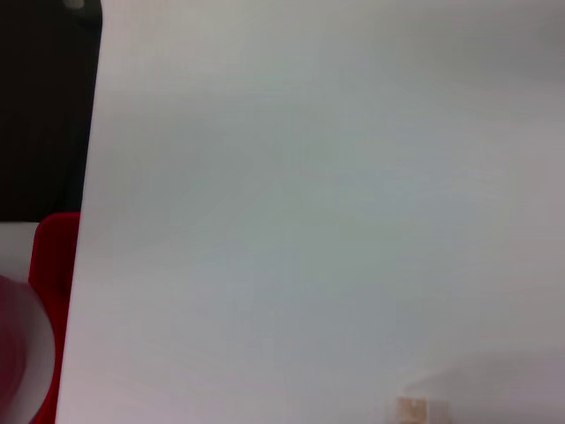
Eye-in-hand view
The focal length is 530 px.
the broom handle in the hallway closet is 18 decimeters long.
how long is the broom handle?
it's 18 decimeters long.
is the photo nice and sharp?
no, it's rather soft and blurry.
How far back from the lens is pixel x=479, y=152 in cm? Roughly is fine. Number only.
21
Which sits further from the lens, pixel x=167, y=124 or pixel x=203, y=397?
pixel x=167, y=124
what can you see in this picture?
a big plain white surface, a small tan piece, something dark, something red and a rounded pink and white thing.
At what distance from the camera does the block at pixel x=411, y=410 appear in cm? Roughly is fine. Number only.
19
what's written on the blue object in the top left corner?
the object in the top left corner is black or very dark, not blue, and no writing shows on it.
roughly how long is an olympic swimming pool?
an olympic swimming pool is 50 meters long.
